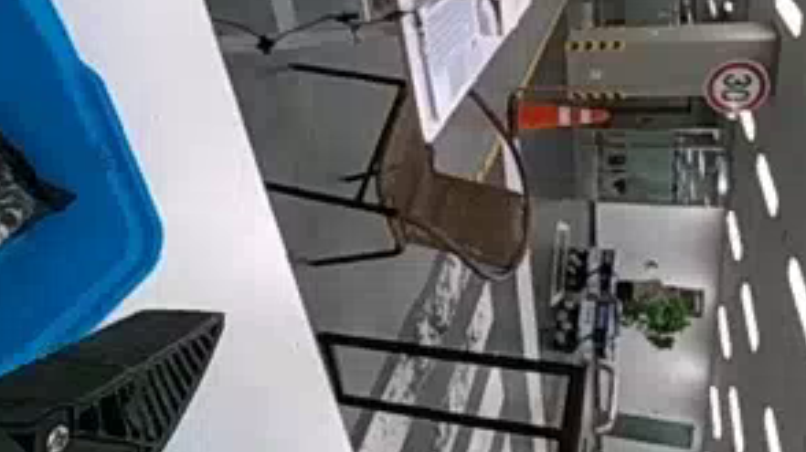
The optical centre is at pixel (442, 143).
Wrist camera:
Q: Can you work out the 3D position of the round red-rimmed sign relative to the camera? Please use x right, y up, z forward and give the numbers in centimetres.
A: (233.7, 44.8, 465.5)
